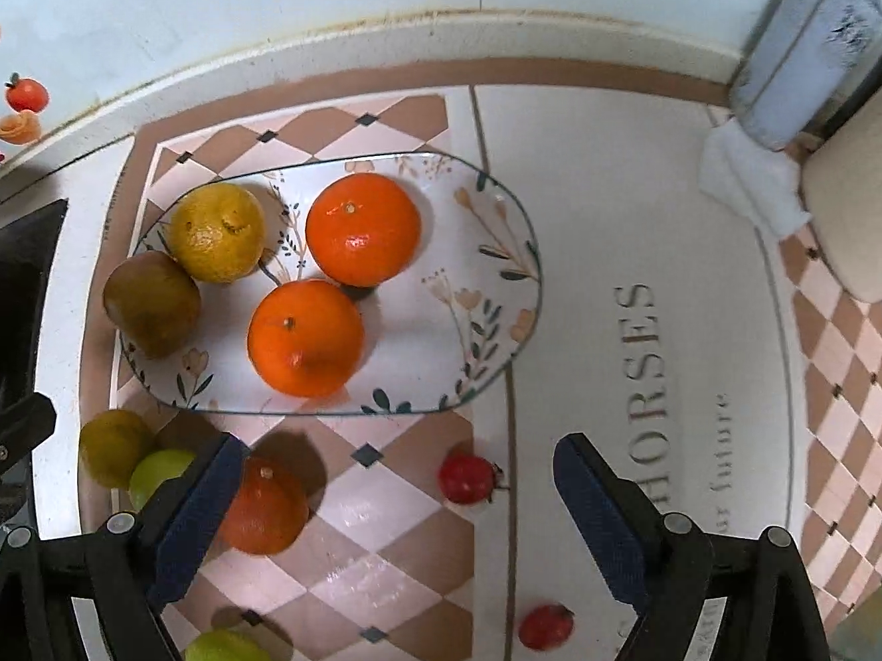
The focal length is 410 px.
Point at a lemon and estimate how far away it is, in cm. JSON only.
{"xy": [217, 224], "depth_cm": 21.1}
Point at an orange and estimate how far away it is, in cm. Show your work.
Position in the image: (364, 227)
Opposite edges: (315, 261), (410, 198)
Size in the image = √((410 − 315)² + (261 − 198)²) = 114 px
Real size ≈ 6.1 cm
Distance from the camera = focal length × real size / size in the image = 410 × 6.1 / 114 = 21.9 cm
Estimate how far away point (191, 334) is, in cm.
26.0
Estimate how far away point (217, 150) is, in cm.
30.7
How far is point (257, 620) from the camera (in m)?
0.21
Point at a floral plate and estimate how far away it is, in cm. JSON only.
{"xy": [445, 326], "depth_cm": 23.7}
